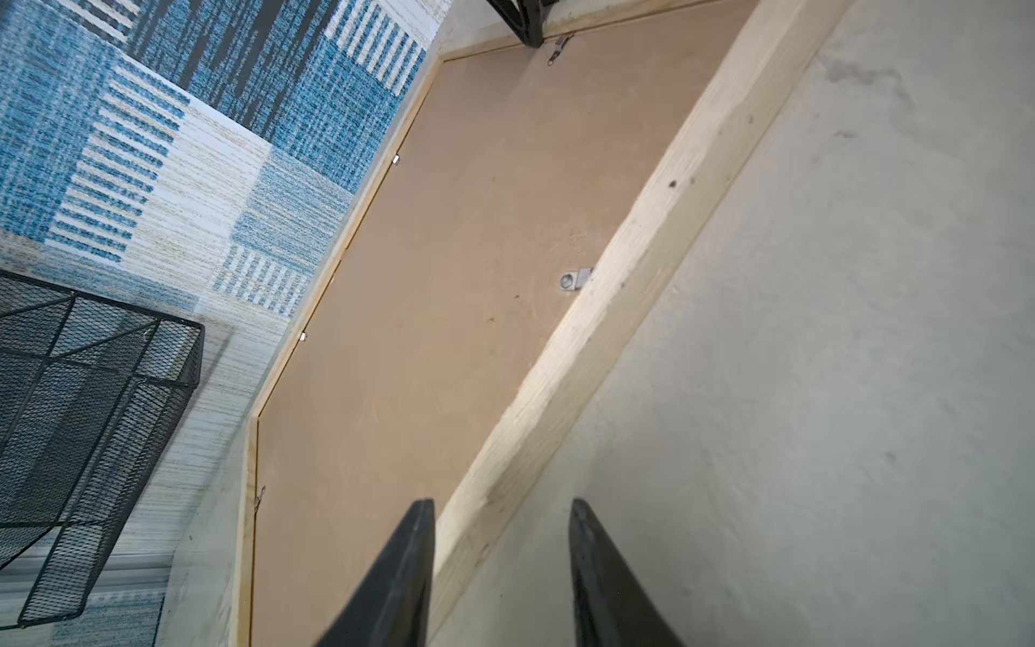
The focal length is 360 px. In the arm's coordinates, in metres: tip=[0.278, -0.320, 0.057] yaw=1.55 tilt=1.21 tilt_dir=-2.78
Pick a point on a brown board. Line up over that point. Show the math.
Brown board: pixel (530, 153)
Spot straight below the gripper: (580, 530)
Gap right in the image ≈ 0.004 m
Gap up in the image ≈ 0.170 m
Image right, in the arm's axes = (cos(yaw), sin(yaw)) = (cos(1.55), sin(1.55)) = (0.021, 1.000)
Image up, in the arm's axes = (-sin(yaw), cos(yaw)) = (-1.000, 0.021)
Move = gap right × image right + gap up × image up = 0.004 × (0.021, 1.000) + 0.170 × (-1.000, 0.021) = (-0.170, 0.008) m
Target = tip + move = (0.278, -0.320) + (-0.170, 0.008) = (0.108, -0.312) m
Length of the move = √((-0.170)² + 0.008²) = 0.170 m
Lined up already (within 0.02 m)? 0.170 ≥ 0.02, so no
